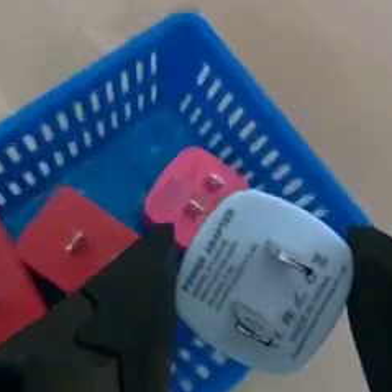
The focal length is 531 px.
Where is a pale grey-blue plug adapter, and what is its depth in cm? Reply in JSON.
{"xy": [261, 276], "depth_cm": 9.8}
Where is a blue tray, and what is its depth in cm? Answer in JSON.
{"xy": [109, 120], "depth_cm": 21.7}
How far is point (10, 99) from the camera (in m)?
0.236
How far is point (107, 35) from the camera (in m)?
0.252
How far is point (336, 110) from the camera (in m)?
0.262
